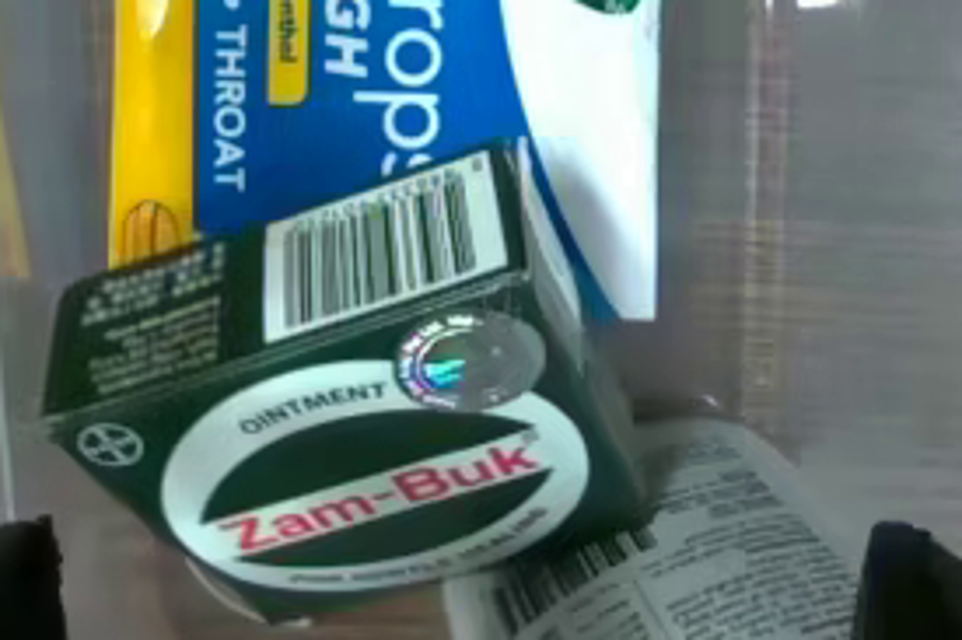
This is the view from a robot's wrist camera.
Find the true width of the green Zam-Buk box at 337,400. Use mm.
I'd estimate 59 millimetres.
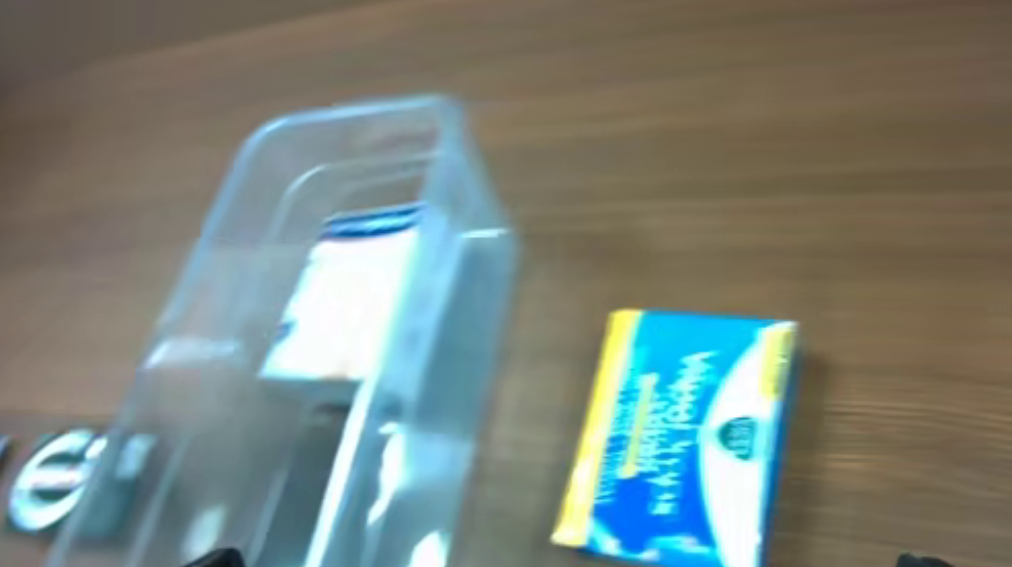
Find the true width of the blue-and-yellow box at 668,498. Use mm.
I'd estimate 81 millimetres.
